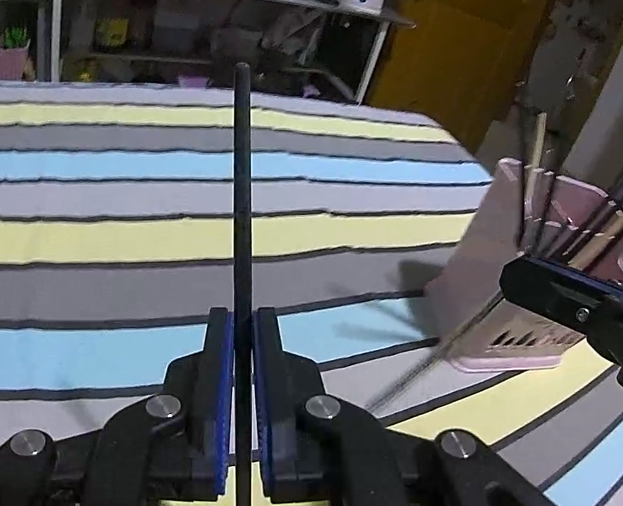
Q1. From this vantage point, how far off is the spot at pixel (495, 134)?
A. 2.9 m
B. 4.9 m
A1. A.

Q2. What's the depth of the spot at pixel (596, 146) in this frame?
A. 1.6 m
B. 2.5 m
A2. B.

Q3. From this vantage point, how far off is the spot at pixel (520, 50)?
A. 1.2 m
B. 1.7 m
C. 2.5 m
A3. B.

